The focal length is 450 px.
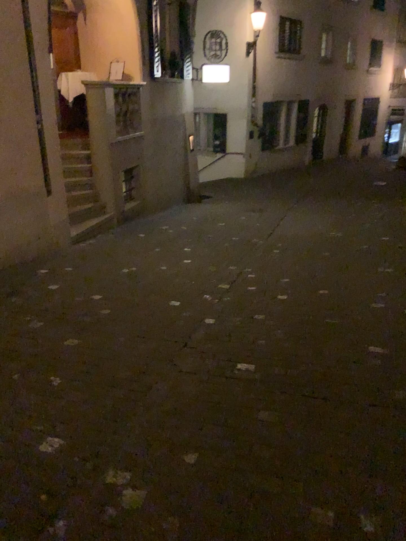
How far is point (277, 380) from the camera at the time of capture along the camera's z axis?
9.31 ft

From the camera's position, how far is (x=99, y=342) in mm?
3293

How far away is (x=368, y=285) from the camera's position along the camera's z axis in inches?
187

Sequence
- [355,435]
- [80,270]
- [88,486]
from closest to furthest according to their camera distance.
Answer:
[88,486] → [355,435] → [80,270]

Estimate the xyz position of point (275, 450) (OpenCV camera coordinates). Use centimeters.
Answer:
(35, 88, 214)

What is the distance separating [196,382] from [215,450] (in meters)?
0.69

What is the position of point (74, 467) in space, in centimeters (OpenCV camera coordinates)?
(-57, 91, 202)

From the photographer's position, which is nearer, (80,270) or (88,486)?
(88,486)

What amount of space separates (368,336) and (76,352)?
2.21 metres

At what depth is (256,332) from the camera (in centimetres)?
361

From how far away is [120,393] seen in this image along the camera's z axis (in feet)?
8.68

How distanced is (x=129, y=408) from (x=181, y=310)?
1.59 metres

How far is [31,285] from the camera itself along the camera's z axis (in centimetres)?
441

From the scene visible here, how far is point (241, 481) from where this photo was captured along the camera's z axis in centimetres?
192

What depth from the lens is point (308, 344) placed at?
3.38 m

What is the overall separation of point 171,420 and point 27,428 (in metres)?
0.72

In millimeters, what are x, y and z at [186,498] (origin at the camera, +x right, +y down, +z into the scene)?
(-65, 946, 1820)

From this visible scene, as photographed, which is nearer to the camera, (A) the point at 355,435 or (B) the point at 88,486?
(B) the point at 88,486

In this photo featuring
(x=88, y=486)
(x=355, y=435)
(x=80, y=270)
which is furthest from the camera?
(x=80, y=270)

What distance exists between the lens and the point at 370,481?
76.2 inches

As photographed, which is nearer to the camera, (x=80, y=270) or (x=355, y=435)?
(x=355, y=435)

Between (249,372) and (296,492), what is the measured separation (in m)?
1.11

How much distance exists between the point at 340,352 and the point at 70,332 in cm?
201
